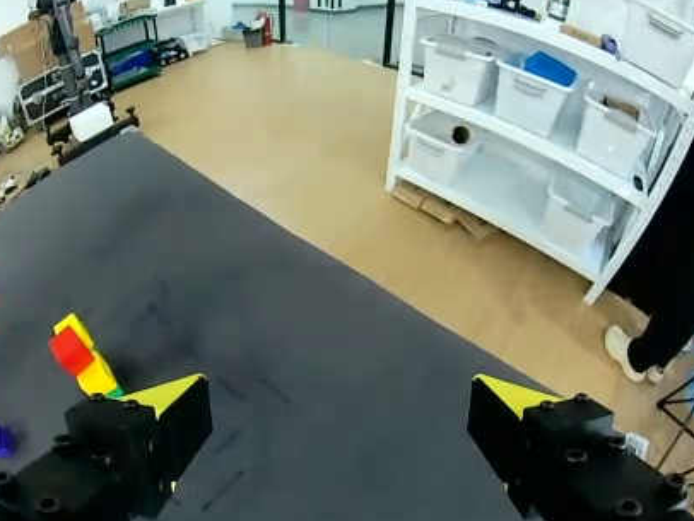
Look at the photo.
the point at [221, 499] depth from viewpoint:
0.27 m.
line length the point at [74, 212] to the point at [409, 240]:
1.27 m.
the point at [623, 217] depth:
1.27 m.
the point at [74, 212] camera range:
0.54 m.
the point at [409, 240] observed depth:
1.54 m.
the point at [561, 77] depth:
1.04 m.
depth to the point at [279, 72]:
2.87 m.
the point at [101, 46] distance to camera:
2.32 m.
